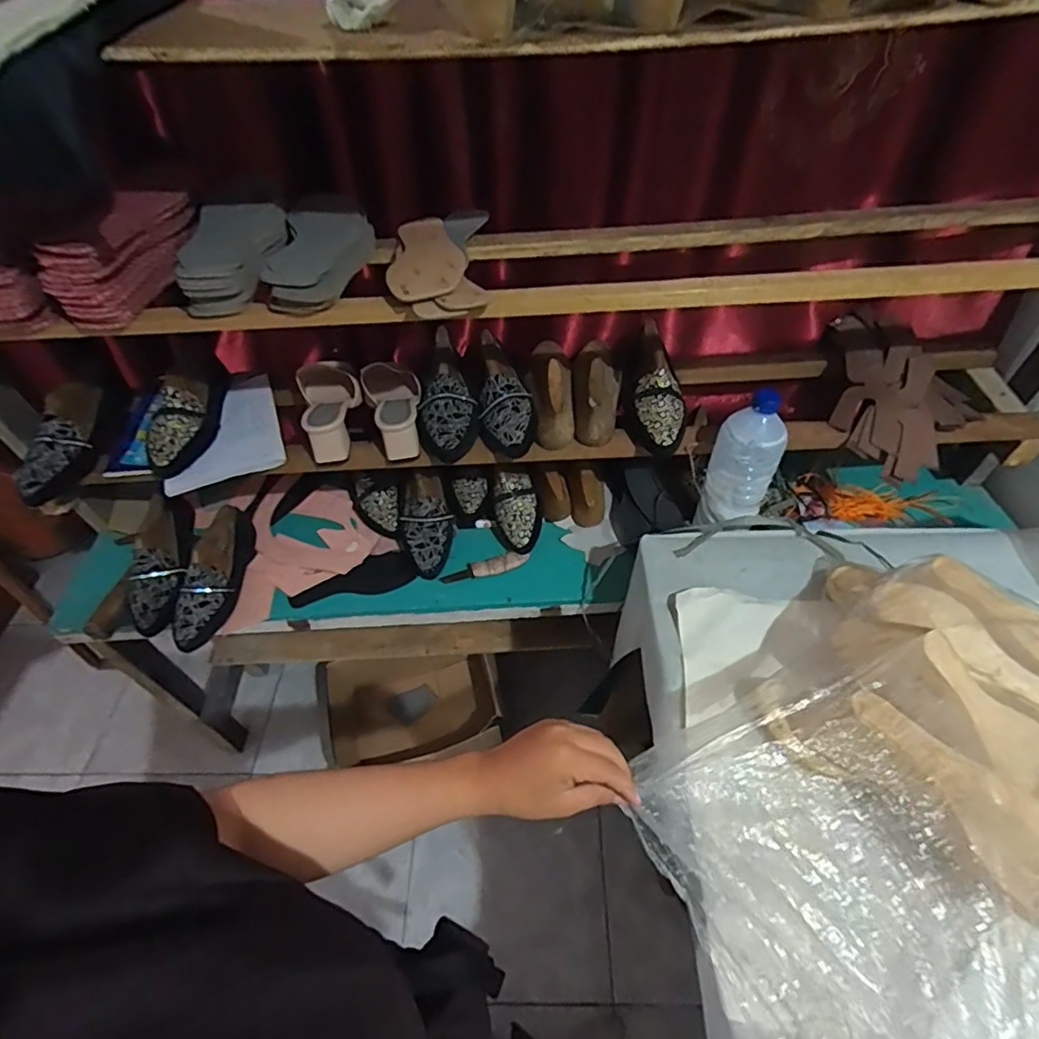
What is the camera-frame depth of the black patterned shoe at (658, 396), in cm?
84.2
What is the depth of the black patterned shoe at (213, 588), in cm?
91.8
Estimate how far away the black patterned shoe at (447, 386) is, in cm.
85.4
